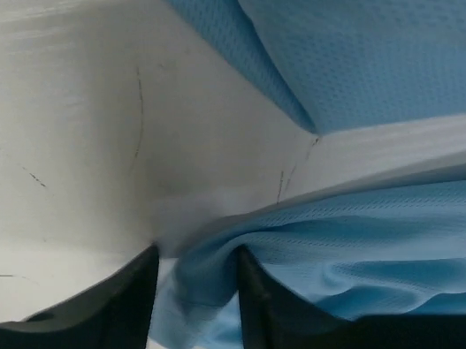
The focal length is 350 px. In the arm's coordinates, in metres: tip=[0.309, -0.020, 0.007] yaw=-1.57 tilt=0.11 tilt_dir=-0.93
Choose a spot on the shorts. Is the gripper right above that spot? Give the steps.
Shorts: at (386, 253)
Going straight down, the gripper lands at: (195, 250)
Error right in the image ≈ 0.073 m
Error up in the image ≈ 0.013 m
Image right, in the arm's axes = (cos(yaw), sin(yaw)) = (cos(-1.57), sin(-1.57)) = (0.001, -1.000)
Image up, in the arm's axes = (-sin(yaw), cos(yaw)) = (1.000, 0.001)
Move = error right * image right + error up * image up = 0.073 * (0.001, -1.000) + 0.013 * (1.000, 0.001) = (0.013, -0.073) m
Target = tip + move = (0.309, -0.020) + (0.013, -0.073) = (0.322, -0.093) m
Length of the move = sqrt(0.013^2 + (-0.073)^2) = 0.074 m
Lined up (within 0.02 m)? 0.074 >= 0.02, so no
